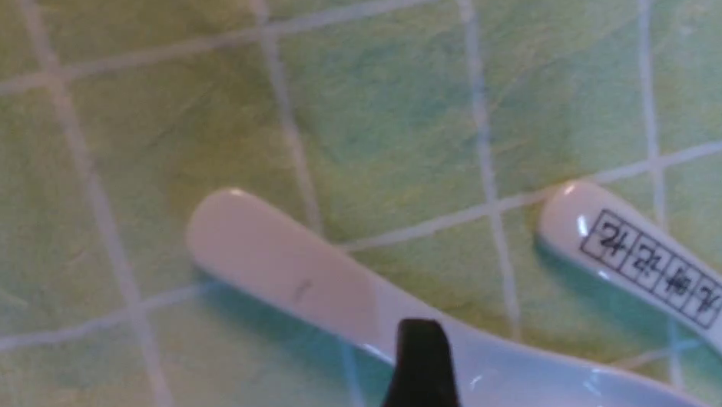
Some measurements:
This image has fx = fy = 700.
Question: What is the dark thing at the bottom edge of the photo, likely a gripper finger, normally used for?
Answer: Gripping and picking up objects

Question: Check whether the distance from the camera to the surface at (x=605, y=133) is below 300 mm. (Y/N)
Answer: Y

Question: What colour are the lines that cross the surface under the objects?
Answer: The lines are a pale whitish colour.

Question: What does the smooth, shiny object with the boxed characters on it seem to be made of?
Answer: Glossy plastic or ceramic

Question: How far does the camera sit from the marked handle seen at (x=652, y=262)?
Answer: Somewhere near 156 mm.

